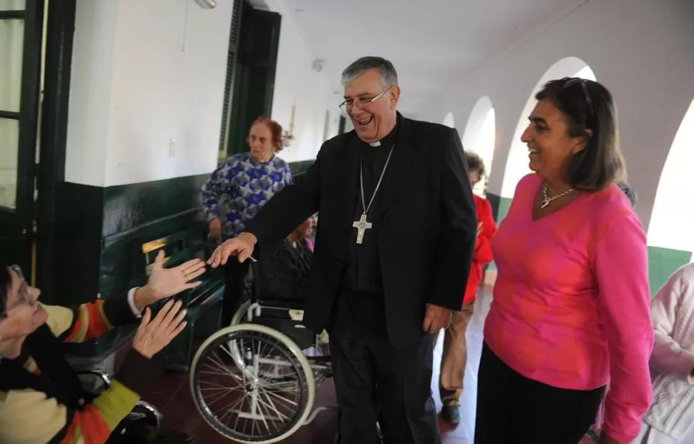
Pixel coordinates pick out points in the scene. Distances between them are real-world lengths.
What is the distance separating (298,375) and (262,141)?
1461 millimetres

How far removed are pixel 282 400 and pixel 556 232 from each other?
188 centimetres

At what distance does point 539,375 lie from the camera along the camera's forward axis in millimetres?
1248

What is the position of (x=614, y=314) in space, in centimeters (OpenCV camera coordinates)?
(62, 22, 108)

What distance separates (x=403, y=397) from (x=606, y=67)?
10.7 feet

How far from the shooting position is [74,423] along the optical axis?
1114 millimetres

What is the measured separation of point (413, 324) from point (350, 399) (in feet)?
1.30

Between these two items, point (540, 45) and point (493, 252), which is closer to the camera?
point (493, 252)

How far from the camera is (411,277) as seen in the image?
1.54 metres

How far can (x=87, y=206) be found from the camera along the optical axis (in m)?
2.22

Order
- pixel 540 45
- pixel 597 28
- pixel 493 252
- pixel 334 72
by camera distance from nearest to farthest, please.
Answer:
pixel 493 252 < pixel 597 28 < pixel 540 45 < pixel 334 72

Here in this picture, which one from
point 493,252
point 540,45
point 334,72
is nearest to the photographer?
point 493,252

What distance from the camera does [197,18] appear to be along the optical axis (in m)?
2.96

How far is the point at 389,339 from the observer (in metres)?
1.55

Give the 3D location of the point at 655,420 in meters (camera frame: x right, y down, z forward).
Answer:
(1.02, 0.66, 1.54)

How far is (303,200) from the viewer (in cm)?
172

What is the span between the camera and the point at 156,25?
246cm

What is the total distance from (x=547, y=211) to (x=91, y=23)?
6.92 ft

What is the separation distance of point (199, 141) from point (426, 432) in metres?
2.50

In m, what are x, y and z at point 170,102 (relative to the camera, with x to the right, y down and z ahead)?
(-1.05, -0.71, 2.78)

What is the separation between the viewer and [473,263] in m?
2.44

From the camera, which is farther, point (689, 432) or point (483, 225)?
point (483, 225)

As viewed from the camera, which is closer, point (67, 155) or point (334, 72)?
point (67, 155)
